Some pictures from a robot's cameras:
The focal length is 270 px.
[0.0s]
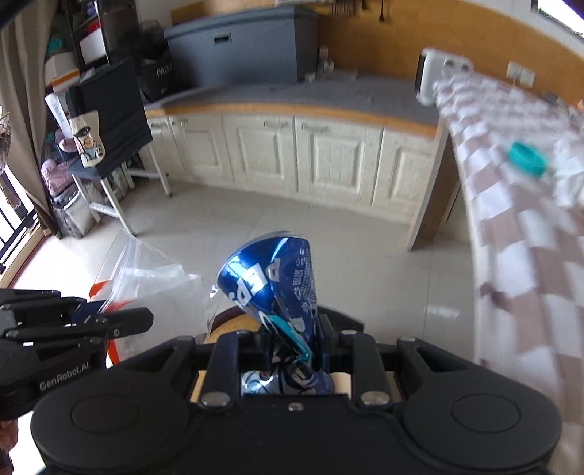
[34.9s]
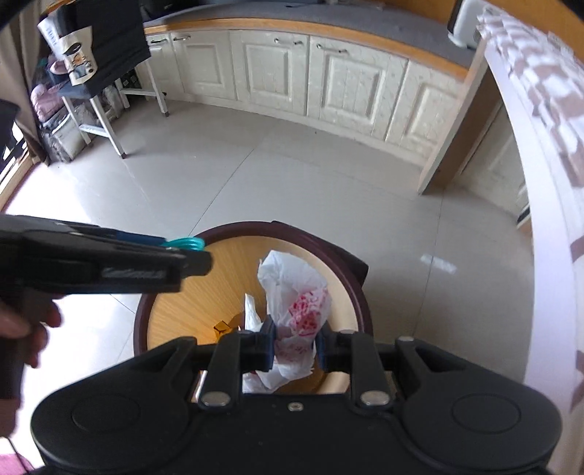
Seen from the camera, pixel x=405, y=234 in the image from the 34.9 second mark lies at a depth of 866 millimeters.
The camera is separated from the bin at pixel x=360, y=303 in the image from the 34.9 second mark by 258 millimeters.
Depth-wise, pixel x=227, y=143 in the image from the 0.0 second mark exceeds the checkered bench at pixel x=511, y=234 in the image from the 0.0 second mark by 1002 millimeters.
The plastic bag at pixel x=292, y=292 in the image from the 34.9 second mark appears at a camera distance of 116 millimeters.
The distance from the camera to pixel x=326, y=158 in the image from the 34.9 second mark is 1011 millimeters.
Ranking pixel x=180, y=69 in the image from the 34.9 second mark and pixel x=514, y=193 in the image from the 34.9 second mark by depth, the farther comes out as pixel x=180, y=69 in the image from the 34.9 second mark.
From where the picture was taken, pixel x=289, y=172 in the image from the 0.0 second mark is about 1172 millimeters away.
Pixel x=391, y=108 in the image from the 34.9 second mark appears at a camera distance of 839 millimeters.
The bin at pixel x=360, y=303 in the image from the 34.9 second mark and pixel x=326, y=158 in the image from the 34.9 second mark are 863 millimeters apart.
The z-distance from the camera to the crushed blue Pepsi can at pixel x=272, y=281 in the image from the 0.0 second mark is 116 millimeters.
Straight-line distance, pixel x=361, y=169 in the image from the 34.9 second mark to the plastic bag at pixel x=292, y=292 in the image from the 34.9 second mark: 966 millimeters.
